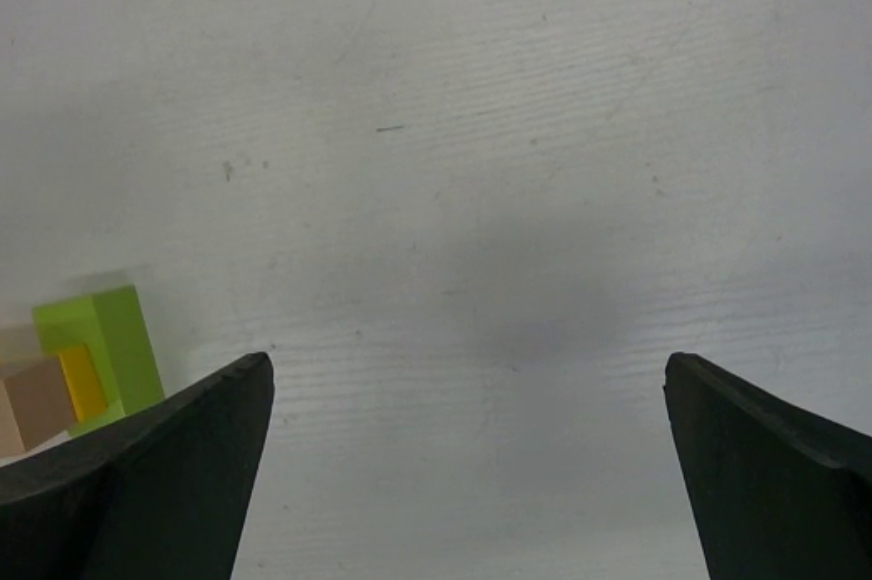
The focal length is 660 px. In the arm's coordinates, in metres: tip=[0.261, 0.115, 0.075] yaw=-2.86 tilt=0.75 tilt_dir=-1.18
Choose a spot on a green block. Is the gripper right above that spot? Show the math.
Green block: at (104, 320)
Where the gripper would land: (500, 294)
Offset right in the picture ≈ -0.138 m
Offset up in the picture ≈ -0.009 m
Picture right, in the arm's axes = (cos(yaw), sin(yaw)) = (cos(-2.86), sin(-2.86)) = (-0.961, -0.278)
Picture up, in the arm's axes = (-sin(yaw), cos(yaw)) = (0.278, -0.961)
Move = offset right × picture right + offset up × picture up = -0.138 × (-0.961, -0.278) + (-0.009) × (0.278, -0.961) = (0.130, 0.047) m
Goal = tip + move = (0.261, 0.115) + (0.130, 0.047) = (0.391, 0.162) m
Length of the move = √(0.130² + 0.047²) = 0.138 m
Lined up (within 0.02 m)? 0.138 ≥ 0.02, so no
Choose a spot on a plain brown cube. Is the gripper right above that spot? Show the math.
Plain brown cube: at (0, 412)
Where the gripper would land: (500, 294)
Offset right in the picture ≈ -0.146 m
Offset up in the picture ≈ -0.030 m
Picture right, in the arm's axes = (cos(yaw), sin(yaw)) = (cos(-2.86), sin(-2.86)) = (-0.961, -0.278)
Picture up, in the arm's axes = (-sin(yaw), cos(yaw)) = (0.278, -0.961)
Move = offset right × picture right + offset up × picture up = -0.146 × (-0.961, -0.278) + (-0.030) × (0.278, -0.961) = (0.132, 0.069) m
Goal = tip + move = (0.261, 0.115) + (0.132, 0.069) = (0.393, 0.184) m
Length of the move = √(0.132² + 0.069²) = 0.149 m
Lined up (within 0.02 m)? 0.149 ≥ 0.02, so no
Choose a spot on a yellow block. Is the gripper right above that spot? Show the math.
Yellow block: at (82, 379)
Where the gripper would land: (500, 294)
Offset right in the picture ≈ -0.140 m
Offset up in the picture ≈ -0.027 m
Picture right, in the arm's axes = (cos(yaw), sin(yaw)) = (cos(-2.86), sin(-2.86)) = (-0.961, -0.278)
Picture up, in the arm's axes = (-sin(yaw), cos(yaw)) = (0.278, -0.961)
Move = offset right × picture right + offset up × picture up = -0.140 × (-0.961, -0.278) + (-0.027) × (0.278, -0.961) = (0.127, 0.065) m
Goal = tip + move = (0.261, 0.115) + (0.127, 0.065) = (0.388, 0.180) m
Length of the move = √(0.127² + 0.065²) = 0.143 m
Lined up (within 0.02 m)? 0.143 ≥ 0.02, so no
